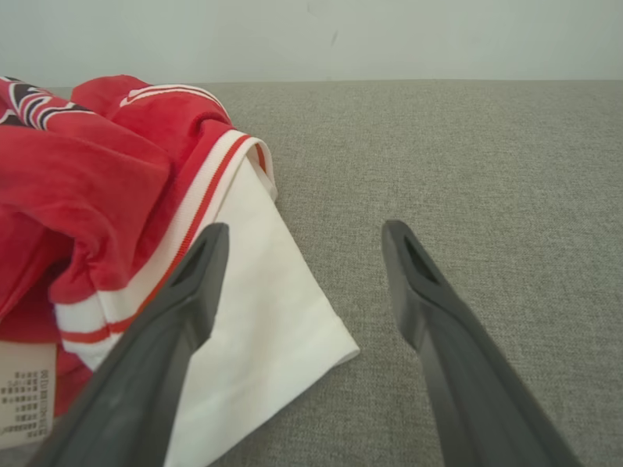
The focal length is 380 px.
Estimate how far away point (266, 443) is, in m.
0.132
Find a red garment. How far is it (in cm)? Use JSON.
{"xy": [55, 184], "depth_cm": 12.1}
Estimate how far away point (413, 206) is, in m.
0.209
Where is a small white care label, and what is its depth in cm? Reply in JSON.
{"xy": [17, 371], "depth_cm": 12.7}
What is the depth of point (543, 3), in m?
0.430
